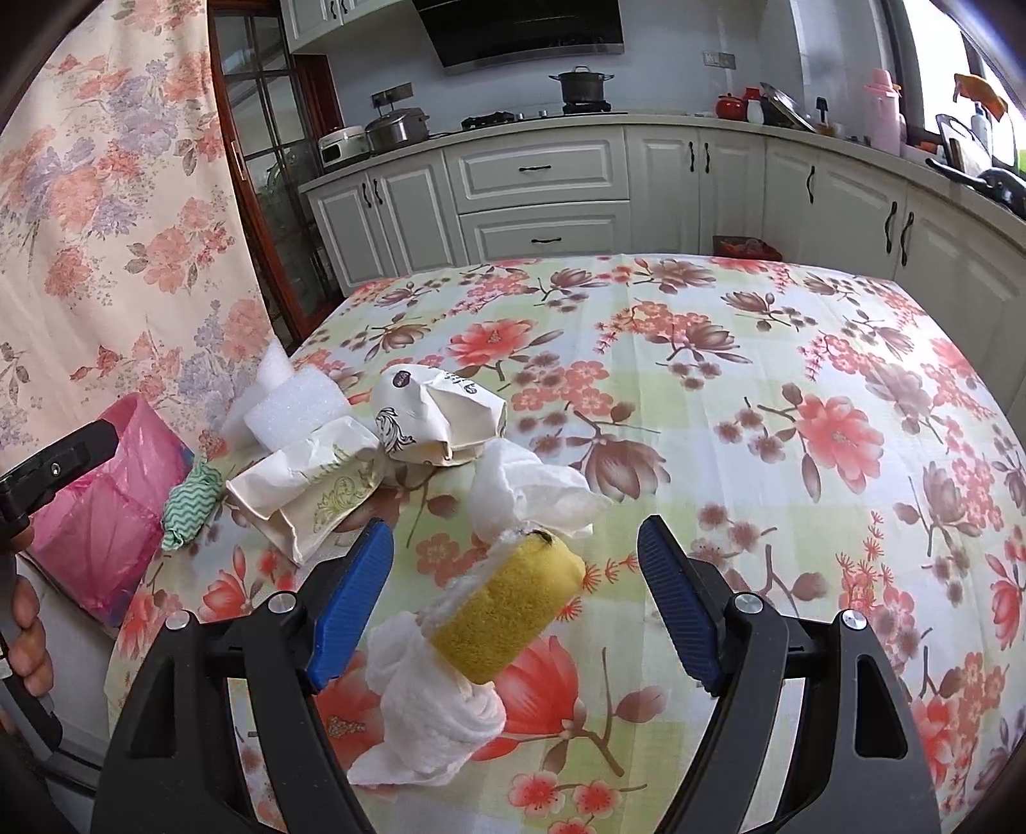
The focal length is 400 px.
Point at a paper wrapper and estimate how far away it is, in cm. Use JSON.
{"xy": [433, 415], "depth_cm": 21.9}
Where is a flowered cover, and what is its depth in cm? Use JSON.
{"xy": [807, 430], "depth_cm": 21.1}
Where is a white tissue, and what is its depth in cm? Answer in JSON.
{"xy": [436, 716], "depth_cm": 10.3}
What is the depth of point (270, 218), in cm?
158.4
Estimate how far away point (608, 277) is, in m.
0.40
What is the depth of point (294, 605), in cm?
7.1
